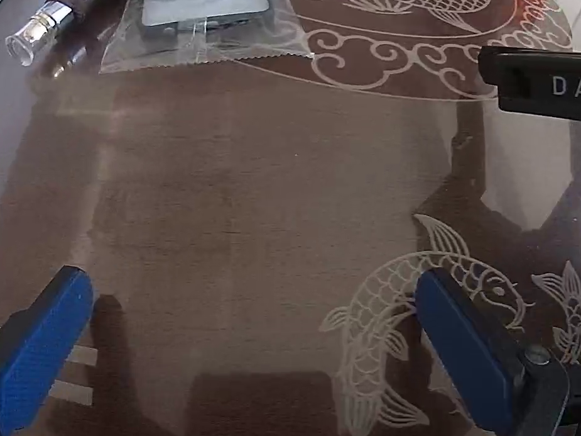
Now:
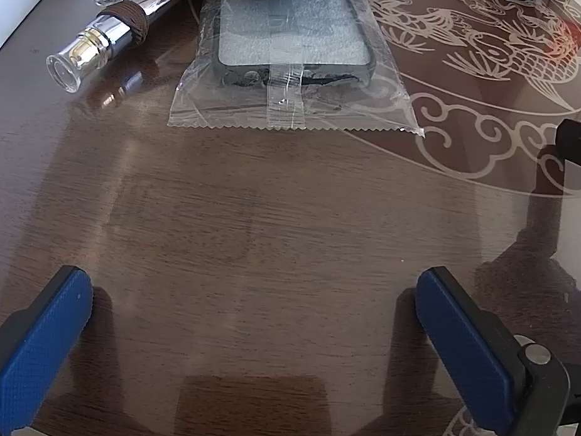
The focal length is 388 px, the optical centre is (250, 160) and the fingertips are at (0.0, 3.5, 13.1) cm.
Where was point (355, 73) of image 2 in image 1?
[253, 18]
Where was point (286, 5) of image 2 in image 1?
out of view
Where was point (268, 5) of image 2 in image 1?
out of view
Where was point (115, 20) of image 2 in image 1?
[59, 4]
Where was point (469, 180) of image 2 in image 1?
[361, 90]
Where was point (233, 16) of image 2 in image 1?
out of view
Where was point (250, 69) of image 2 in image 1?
[167, 26]
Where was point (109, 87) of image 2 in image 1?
[59, 60]
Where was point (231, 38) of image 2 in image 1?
[151, 5]
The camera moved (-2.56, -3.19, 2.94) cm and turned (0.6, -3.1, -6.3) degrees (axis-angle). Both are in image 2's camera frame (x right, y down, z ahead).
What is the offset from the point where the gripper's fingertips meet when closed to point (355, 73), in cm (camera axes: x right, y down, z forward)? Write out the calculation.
In image 1: (253, 18)
Lens distortion: small
Corrected for the turn = (253, 18) rotated by (-0.6, 3.1, 6.3) degrees = (289, 25)
Shift in x = 289 - 355 = -66 px
Pixels from centre = 289 - 250 = 39 px
Depth = (focal length * move right - pixels from centre * move ahead) / shift = (388 * (-2.56) - 39 * 2.94) / (-66) = (-993.28 - 114.66) / (-66) = -1107.94 / (-66) = 16.8 cm
Right of the camera: about 4.8 cm
Down from the camera: about -3.9 cm
Offset = (right, down, depth) - fingertips = (4.8, -3.9, 16.8) - (0.0, 3.5, 13.1) = (4.8, -7.4, 3.7) cm
Between the fingers? no
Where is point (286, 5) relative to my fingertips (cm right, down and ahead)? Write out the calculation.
In image 1: out of view, so can't triangulate
Estimated depth: about 19.0 cm
Right of the camera: about 1.9 cm
Down from the camera: about -8.0 cm
Offset = (right, down, depth) - fingertips = (1.9, -8.0, 19.0) - (0.0, 3.5, 13.1) = (1.9, -11.5, 5.9) cm
Between the fingers? no
